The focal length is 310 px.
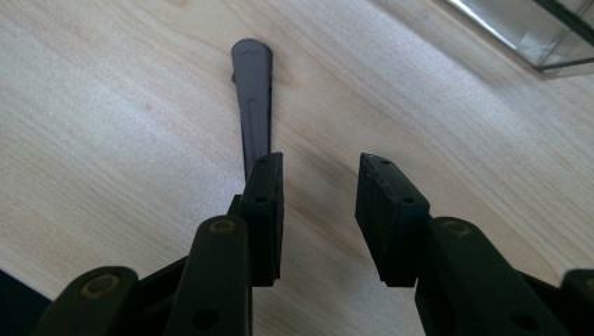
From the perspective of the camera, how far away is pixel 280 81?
114 millimetres

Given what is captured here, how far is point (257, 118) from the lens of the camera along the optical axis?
0.109 m

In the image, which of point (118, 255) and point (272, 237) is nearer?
point (272, 237)

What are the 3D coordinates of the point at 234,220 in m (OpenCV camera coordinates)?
(-0.014, 0.012, 0.071)

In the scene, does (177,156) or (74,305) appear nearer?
(74,305)

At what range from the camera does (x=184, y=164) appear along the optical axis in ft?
0.392

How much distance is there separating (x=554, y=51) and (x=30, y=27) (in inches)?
7.49

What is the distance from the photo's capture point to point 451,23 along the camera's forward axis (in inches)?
4.33

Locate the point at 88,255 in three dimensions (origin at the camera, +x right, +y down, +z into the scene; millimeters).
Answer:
(-87, 37, 126)

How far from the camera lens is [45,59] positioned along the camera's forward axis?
11.4 cm

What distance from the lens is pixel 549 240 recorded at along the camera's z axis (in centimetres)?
12.3

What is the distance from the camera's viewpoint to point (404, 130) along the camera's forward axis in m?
0.116

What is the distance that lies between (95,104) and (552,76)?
0.557 ft

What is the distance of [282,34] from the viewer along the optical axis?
0.111 meters

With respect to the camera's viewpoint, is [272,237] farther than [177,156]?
No

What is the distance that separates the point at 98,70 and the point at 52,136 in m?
0.033

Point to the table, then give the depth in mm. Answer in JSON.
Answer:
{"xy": [105, 139], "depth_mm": 119}

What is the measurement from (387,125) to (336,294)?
0.239 feet
